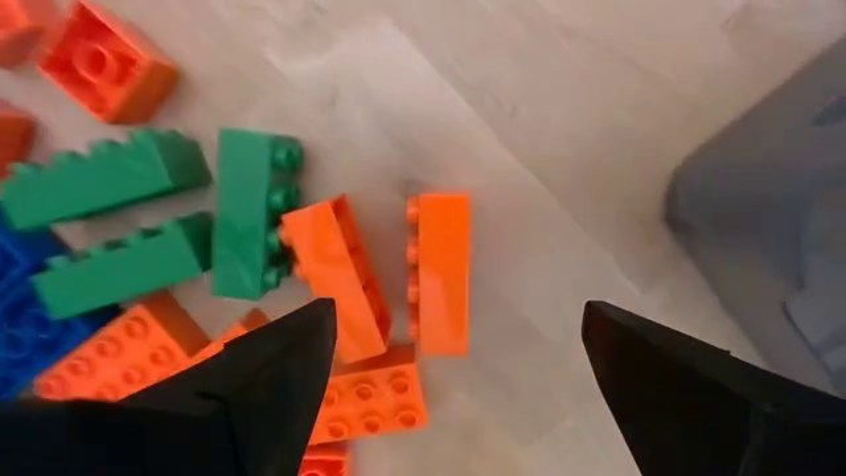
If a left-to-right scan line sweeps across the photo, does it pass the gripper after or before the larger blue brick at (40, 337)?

after

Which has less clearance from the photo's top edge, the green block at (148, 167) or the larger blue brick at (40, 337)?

the green block

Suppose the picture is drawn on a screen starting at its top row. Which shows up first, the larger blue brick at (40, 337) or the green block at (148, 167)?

the green block

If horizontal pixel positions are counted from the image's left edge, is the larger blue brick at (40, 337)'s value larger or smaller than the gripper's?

smaller

